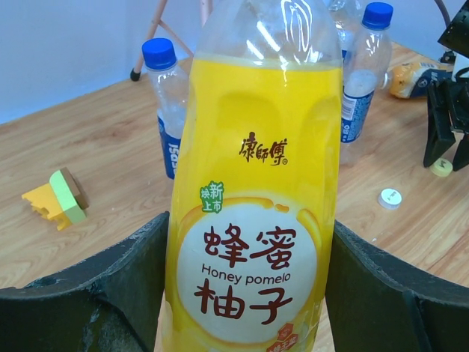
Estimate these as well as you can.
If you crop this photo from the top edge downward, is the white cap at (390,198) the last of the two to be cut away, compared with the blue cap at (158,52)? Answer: yes
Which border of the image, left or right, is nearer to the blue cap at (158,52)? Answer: left
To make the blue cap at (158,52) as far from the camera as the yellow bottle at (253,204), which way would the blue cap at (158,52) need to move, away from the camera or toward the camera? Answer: toward the camera
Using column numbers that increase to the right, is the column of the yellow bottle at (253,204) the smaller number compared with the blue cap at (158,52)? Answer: no
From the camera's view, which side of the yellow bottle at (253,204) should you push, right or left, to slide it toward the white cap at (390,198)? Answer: left
